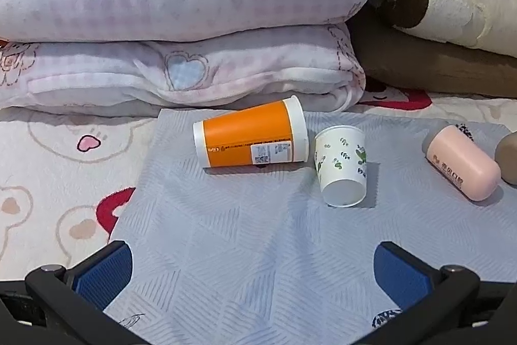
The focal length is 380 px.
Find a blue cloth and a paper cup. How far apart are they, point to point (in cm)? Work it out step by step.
Blue cloth: at (243, 258), depth ≈ 37.7 cm
Paper cup: at (338, 146), depth ≈ 42.8 cm
Offset in the image plane ≈ 15.9 cm
Depth offset = 42.8 - 37.7 = 5.1 cm
Distance = √(offset in the image plane² + depth offset²) = √(15.9² + 5.1²) = 16.7 cm
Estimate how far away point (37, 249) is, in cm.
38.8
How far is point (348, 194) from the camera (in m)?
0.416
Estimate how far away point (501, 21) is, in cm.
54.6
